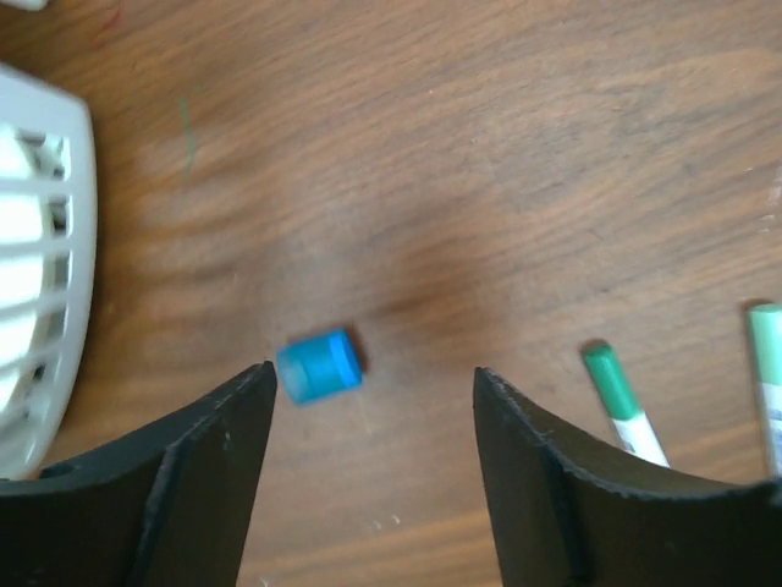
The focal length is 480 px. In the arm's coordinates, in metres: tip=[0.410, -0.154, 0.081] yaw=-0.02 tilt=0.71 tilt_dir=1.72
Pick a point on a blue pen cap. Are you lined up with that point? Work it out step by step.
Blue pen cap: at (319, 367)
Going straight down, the gripper lands at: (398, 333)
Error right in the image ≈ -0.031 m
Error up in the image ≈ -0.013 m
Image right, in the arm's axes = (cos(yaw), sin(yaw)) = (cos(-0.02), sin(-0.02)) = (1.000, -0.020)
Image up, in the arm's axes = (-sin(yaw), cos(yaw)) = (0.020, 1.000)
Move = error right · image right + error up · image up = -0.031 · (1.000, -0.020) + (-0.013) · (0.020, 1.000) = (-0.031, -0.012) m
Goal = tip + move = (0.410, -0.154) + (-0.031, -0.012) = (0.379, -0.166) m
Distance to move = √((-0.031)² + (-0.012)²) = 0.033 m
Lined up (within 0.02 m)? 0.033 ≥ 0.02, so no
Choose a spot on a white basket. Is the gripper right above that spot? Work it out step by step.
White basket: at (47, 152)
Going straight down, the gripper lands at: (398, 333)
Error right in the image ≈ -0.131 m
Error up in the image ≈ 0.073 m
Image right, in the arm's axes = (cos(yaw), sin(yaw)) = (cos(-0.02), sin(-0.02)) = (1.000, -0.020)
Image up, in the arm's axes = (-sin(yaw), cos(yaw)) = (0.020, 1.000)
Move = error right · image right + error up · image up = -0.131 · (1.000, -0.020) + 0.073 · (0.020, 1.000) = (-0.130, 0.076) m
Goal = tip + move = (0.410, -0.154) + (-0.130, 0.076) = (0.280, -0.078) m
Distance to move = √((-0.130)² + 0.076²) = 0.151 m
Lined up (within 0.02 m)? 0.151 ≥ 0.02, so no
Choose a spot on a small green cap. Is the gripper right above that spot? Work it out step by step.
Small green cap: at (612, 384)
Going straight down, the gripper lands at: (398, 333)
Error right in the image ≈ 0.088 m
Error up in the image ≈ -0.016 m
Image right, in the arm's axes = (cos(yaw), sin(yaw)) = (cos(-0.02), sin(-0.02)) = (1.000, -0.020)
Image up, in the arm's axes = (-sin(yaw), cos(yaw)) = (0.020, 1.000)
Move = error right · image right + error up · image up = 0.088 · (1.000, -0.020) + (-0.016) · (0.020, 1.000) = (0.088, -0.018) m
Goal = tip + move = (0.410, -0.154) + (0.088, -0.018) = (0.498, -0.172) m
Distance to move = √(0.088² + (-0.018)²) = 0.090 m
Lined up (within 0.02 m)? 0.090 ≥ 0.02, so no
